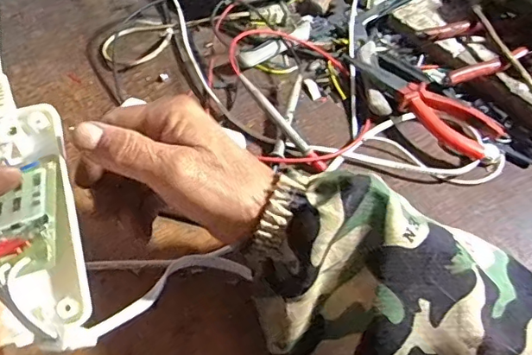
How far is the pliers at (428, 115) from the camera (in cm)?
48.5
